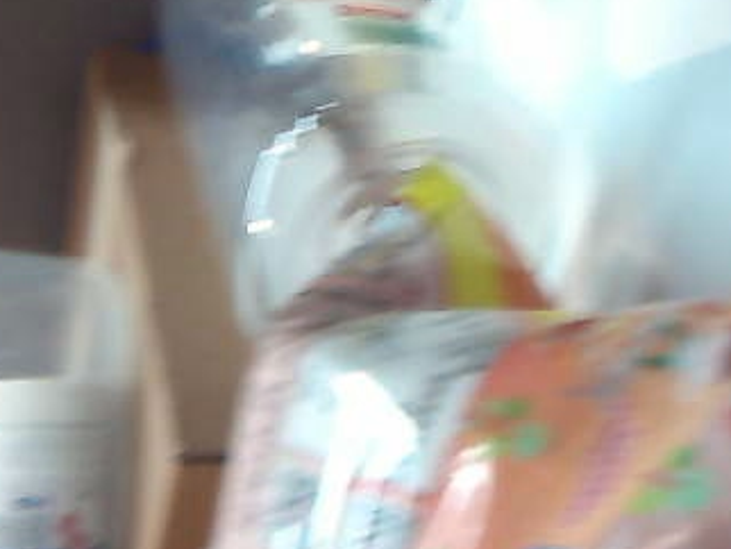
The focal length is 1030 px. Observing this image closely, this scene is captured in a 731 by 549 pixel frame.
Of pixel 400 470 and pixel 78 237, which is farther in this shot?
pixel 78 237

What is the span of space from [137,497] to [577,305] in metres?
0.117

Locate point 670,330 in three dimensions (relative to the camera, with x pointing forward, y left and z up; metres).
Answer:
(0.124, -0.037, -0.007)

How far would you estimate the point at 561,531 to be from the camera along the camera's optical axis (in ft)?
0.364

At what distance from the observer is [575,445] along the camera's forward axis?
116 millimetres

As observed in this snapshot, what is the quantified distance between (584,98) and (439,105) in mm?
38

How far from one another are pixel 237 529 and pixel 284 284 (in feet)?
0.240

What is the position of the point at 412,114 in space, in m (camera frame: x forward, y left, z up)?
(0.221, -0.010, 0.034)

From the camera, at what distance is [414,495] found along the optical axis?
12.5 centimetres

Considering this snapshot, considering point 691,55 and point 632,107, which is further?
point 632,107

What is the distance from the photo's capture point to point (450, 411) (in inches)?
5.03

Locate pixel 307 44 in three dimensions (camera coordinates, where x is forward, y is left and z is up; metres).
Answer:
(0.243, 0.013, 0.053)

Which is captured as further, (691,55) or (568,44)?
(568,44)

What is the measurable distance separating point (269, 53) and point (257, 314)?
6.6 cm

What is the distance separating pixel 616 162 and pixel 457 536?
0.421 feet

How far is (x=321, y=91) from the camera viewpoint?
22.6 centimetres

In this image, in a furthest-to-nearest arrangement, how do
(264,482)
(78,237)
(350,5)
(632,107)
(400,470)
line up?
(78,237) → (350,5) → (632,107) → (264,482) → (400,470)

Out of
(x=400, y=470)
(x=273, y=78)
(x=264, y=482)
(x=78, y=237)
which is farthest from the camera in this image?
(x=78, y=237)

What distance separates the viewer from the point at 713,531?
0.101m

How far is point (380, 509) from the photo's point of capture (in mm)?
127

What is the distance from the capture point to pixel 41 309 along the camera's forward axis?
0.939 ft

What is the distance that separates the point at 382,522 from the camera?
126mm

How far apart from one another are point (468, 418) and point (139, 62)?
0.996 ft
